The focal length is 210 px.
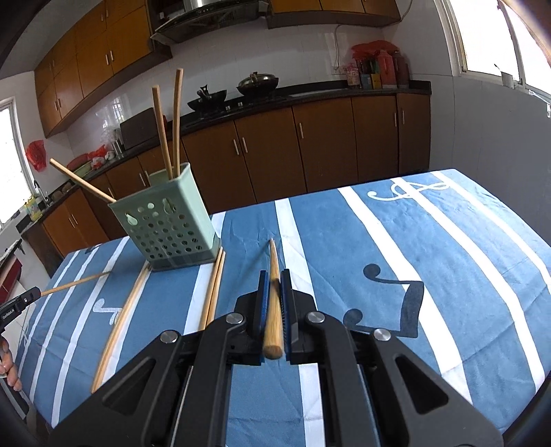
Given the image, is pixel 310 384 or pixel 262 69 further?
pixel 262 69

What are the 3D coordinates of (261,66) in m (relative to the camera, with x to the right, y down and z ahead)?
(-0.121, -1.358, 1.467)

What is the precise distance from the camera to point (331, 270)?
10.11 inches

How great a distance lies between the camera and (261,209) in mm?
414

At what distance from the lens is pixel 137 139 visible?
1607 mm

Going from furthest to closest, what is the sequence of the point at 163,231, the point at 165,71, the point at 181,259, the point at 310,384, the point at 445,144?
1. the point at 165,71
2. the point at 445,144
3. the point at 181,259
4. the point at 163,231
5. the point at 310,384

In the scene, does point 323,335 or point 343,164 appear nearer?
point 323,335

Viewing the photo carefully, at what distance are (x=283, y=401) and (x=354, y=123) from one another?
1.527 meters

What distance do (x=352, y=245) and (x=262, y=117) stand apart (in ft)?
3.937

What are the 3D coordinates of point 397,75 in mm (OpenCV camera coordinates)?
(1008, -1222, 1221)

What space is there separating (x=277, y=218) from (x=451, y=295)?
0.986 ft

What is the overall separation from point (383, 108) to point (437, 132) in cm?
54.8

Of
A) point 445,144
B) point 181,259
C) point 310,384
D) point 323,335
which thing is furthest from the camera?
point 445,144

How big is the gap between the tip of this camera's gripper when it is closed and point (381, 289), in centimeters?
15.3

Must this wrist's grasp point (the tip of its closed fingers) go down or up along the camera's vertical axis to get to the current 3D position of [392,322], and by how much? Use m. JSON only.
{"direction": "down", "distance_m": 0.065}

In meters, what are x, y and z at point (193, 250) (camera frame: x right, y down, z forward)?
(-0.124, 0.041, 0.302)

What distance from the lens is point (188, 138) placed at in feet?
4.112

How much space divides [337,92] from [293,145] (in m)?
0.495

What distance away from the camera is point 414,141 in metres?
1.350

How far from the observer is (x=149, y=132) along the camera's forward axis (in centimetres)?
160.1

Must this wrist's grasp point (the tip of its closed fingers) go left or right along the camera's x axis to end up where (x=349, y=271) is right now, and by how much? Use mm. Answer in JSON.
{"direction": "right", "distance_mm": 91}

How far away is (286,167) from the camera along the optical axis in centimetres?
144.6

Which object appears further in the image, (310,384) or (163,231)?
(163,231)

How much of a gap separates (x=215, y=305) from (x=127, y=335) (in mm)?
148

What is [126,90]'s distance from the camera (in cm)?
138.8

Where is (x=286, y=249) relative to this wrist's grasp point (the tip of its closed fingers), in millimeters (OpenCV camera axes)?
(16, 1, 178)

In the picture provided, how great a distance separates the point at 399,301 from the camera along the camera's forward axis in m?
0.194
